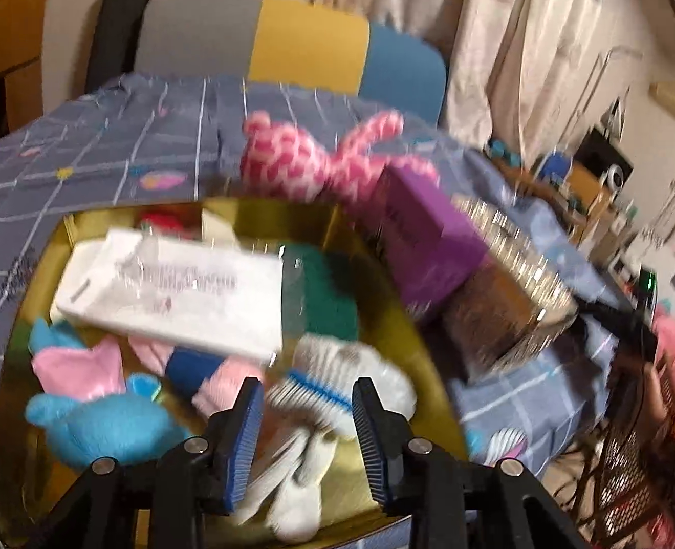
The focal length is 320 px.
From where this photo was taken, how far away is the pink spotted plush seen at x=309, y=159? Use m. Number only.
0.310

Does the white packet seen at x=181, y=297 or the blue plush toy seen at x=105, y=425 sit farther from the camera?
white packet

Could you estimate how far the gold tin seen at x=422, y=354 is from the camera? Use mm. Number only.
205

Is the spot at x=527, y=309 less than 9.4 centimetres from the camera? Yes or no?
no

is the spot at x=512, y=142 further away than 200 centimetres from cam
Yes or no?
no

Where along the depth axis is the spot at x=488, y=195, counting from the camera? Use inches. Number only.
26.7

